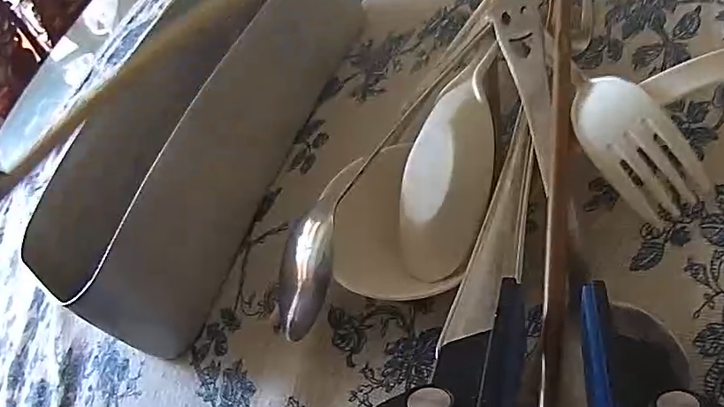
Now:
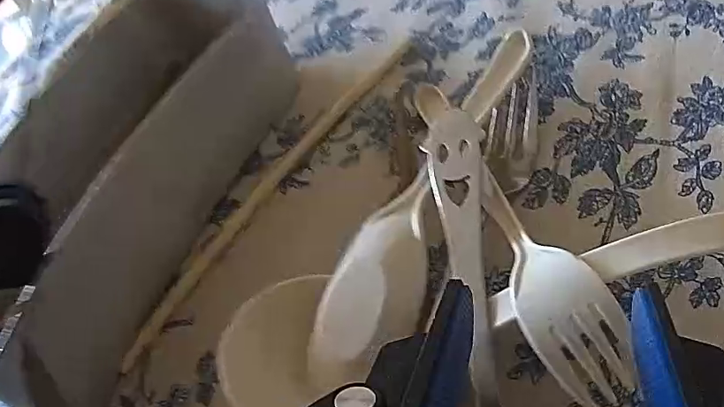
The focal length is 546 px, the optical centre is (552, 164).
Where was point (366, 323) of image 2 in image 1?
[442, 178]
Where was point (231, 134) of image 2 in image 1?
[308, 61]
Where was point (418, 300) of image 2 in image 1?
[491, 143]
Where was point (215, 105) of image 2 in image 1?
[290, 35]
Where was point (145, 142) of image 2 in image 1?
[230, 70]
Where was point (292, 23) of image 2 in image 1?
out of view
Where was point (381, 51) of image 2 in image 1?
out of view
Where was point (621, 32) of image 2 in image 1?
out of view
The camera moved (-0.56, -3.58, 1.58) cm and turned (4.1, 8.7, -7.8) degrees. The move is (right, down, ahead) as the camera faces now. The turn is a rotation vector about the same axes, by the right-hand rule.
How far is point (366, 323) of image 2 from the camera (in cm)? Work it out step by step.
Match in image 1: (442, 178)
Lens distortion: too large to triangulate
Estimated depth ≈ 13.4 cm
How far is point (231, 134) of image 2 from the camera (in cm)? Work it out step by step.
Match in image 1: (308, 61)
Lens distortion: too large to triangulate
Estimated depth ≈ 19.8 cm
